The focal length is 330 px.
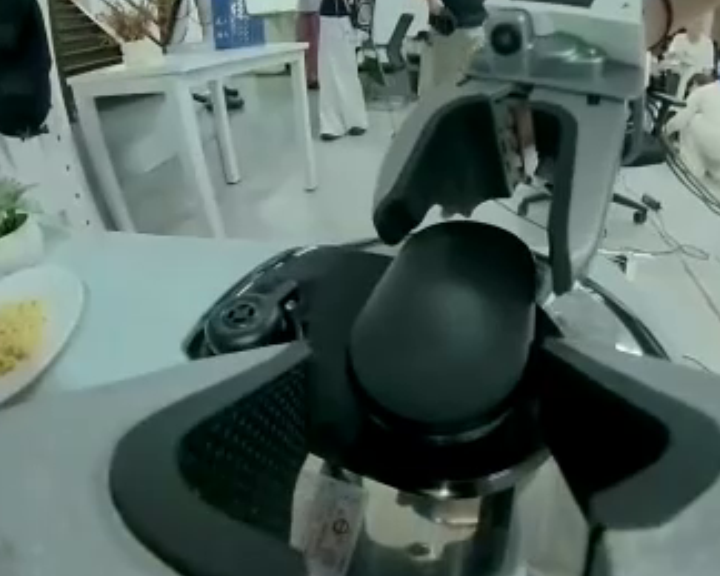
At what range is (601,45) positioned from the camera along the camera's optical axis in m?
0.106

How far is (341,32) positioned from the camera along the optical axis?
1893mm

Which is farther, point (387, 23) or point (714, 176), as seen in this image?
point (387, 23)

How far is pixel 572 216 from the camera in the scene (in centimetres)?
10.4

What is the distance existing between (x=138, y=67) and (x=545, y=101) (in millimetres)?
1201

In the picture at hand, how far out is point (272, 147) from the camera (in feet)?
7.318

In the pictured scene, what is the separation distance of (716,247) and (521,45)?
186.5cm

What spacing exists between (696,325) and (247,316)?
4.621 ft

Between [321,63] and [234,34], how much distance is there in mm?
1148

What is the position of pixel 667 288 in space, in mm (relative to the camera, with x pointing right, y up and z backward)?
(1170, -86, -1002)

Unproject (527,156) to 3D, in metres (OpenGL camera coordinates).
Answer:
(0.107, 0.081, -0.185)

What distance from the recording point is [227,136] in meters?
1.741

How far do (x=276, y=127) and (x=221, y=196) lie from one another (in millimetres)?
1080

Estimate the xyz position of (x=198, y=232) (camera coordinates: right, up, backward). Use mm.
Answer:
(-763, 227, -1568)

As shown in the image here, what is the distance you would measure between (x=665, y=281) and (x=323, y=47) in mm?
2480

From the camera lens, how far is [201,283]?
0.271 metres

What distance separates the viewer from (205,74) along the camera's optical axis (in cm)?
84.8

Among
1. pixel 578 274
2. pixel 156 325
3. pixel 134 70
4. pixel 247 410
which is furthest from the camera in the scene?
pixel 134 70

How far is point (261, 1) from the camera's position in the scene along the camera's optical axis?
324.3cm

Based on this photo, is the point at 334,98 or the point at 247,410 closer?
the point at 247,410

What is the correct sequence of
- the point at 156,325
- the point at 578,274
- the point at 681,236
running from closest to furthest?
the point at 578,274
the point at 156,325
the point at 681,236

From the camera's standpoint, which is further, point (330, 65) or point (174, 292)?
point (330, 65)

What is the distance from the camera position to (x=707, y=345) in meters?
0.799
